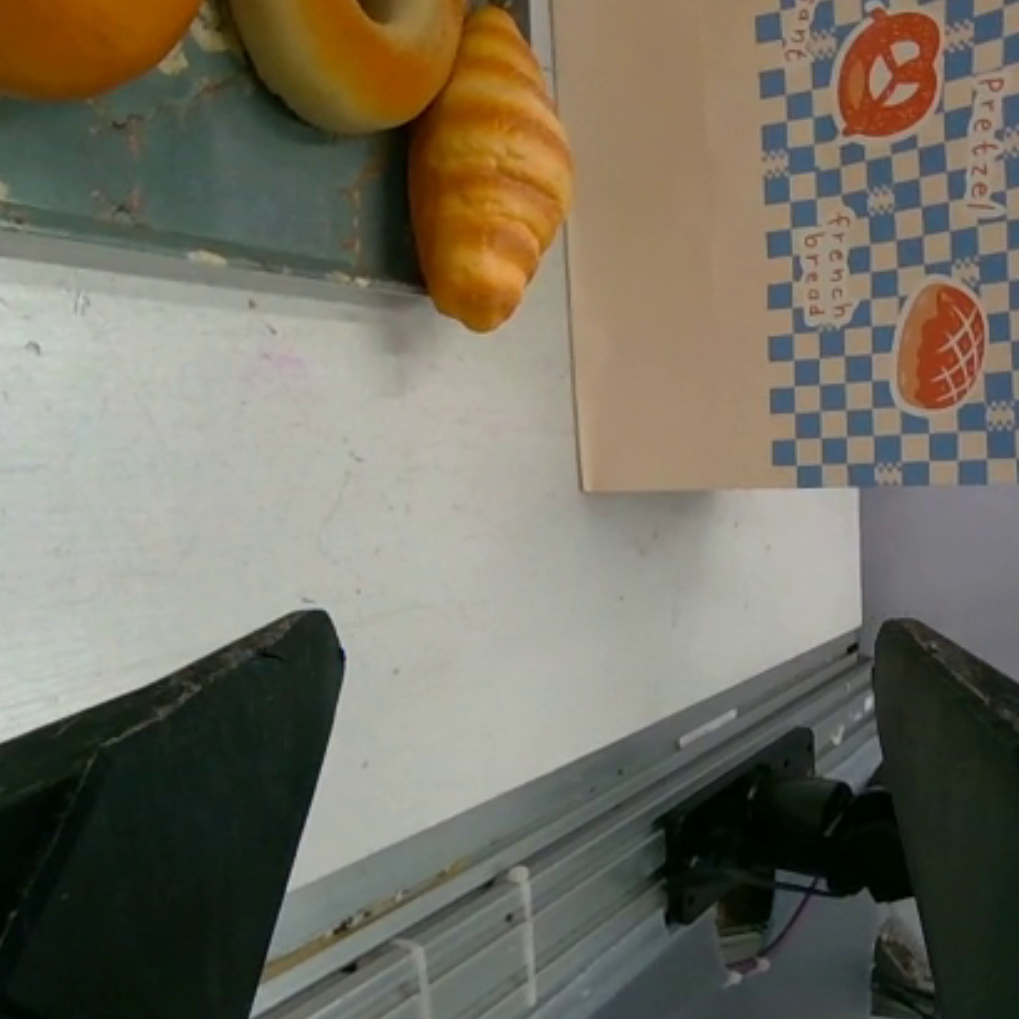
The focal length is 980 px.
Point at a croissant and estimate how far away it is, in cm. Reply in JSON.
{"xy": [492, 158], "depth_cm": 36.2}
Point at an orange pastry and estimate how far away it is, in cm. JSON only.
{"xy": [38, 8], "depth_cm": 22.7}
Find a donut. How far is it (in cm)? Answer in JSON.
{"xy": [347, 6], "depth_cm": 31.3}
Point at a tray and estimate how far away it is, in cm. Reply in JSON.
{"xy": [188, 163], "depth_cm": 30.9}
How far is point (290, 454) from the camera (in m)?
0.349
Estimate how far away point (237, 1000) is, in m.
0.116
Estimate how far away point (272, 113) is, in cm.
33.5
